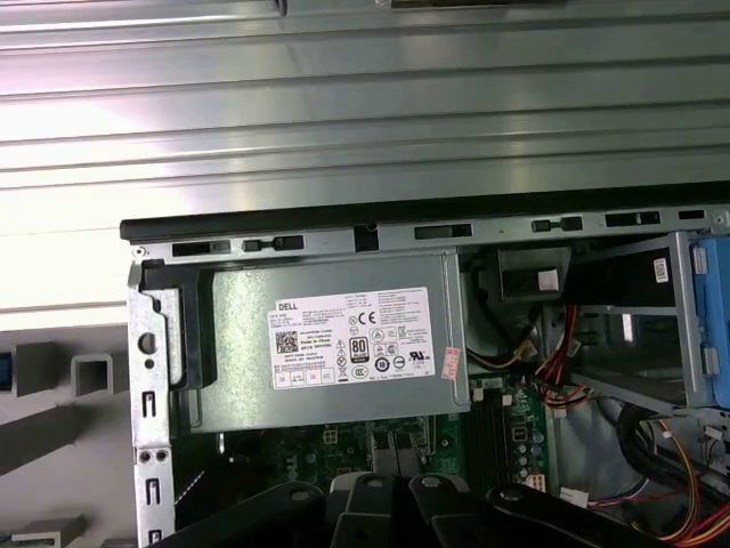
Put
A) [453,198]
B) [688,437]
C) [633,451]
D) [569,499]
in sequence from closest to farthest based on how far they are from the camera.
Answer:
1. [453,198]
2. [633,451]
3. [569,499]
4. [688,437]

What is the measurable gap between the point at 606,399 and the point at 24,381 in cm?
44.8

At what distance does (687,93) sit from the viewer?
0.391 metres

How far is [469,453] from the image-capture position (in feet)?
1.142

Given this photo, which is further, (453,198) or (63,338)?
(63,338)

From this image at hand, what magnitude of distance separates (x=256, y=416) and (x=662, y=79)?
1.417 feet

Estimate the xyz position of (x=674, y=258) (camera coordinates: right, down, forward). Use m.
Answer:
(0.150, -0.010, 0.217)

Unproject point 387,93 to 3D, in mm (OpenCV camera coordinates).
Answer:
(19, -159, 383)

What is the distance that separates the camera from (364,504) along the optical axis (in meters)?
0.095

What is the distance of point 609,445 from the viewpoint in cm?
36.9

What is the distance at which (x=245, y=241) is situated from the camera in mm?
207

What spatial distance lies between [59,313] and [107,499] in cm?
15.5

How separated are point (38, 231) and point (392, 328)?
33.0 centimetres

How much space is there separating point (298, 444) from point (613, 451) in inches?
10.14

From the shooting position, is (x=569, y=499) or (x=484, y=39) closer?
(x=569, y=499)

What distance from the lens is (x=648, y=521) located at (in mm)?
360

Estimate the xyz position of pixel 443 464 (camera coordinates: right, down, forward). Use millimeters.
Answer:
(61, 143, 350)

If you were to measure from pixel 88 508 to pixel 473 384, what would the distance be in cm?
32.1

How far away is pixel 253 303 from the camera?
0.215 metres

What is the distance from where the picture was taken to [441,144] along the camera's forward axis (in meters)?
0.382

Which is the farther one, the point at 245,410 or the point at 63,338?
the point at 63,338

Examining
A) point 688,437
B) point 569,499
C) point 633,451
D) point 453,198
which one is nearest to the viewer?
point 453,198

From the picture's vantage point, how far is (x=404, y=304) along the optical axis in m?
0.217
